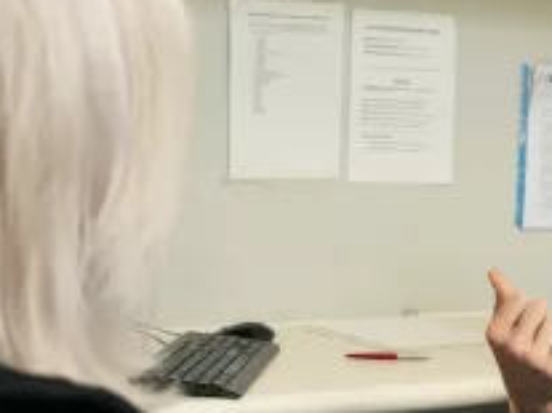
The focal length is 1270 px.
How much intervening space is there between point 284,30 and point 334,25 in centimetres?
10

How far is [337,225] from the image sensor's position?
7.76 ft

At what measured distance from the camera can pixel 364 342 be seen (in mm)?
2121

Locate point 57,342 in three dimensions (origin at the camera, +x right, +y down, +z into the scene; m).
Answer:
(-0.13, 0.08, 0.73)

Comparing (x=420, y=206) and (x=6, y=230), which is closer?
(x=6, y=230)

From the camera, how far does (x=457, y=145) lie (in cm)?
247

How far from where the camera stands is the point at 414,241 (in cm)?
245

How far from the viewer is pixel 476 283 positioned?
8.24 feet

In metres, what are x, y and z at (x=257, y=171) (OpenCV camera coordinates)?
(-0.03, -0.06, 2.28)

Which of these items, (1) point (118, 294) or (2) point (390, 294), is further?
(2) point (390, 294)

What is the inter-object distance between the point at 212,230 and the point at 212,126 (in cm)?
18

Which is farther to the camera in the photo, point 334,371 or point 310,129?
point 310,129

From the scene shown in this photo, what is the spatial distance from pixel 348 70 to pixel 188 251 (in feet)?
1.47

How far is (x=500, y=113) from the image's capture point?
2511mm

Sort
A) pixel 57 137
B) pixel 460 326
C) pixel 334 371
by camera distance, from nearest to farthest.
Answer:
pixel 57 137 → pixel 334 371 → pixel 460 326

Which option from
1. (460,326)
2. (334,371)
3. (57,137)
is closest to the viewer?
(57,137)

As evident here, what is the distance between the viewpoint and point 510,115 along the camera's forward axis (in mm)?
2522

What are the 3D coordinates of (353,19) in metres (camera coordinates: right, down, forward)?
(0.14, -0.34, 2.35)

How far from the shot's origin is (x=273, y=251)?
232 cm

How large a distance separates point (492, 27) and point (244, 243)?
66cm

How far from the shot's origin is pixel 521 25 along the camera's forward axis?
8.28ft

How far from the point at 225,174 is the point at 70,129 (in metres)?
1.54

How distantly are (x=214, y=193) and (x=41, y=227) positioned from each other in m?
1.54
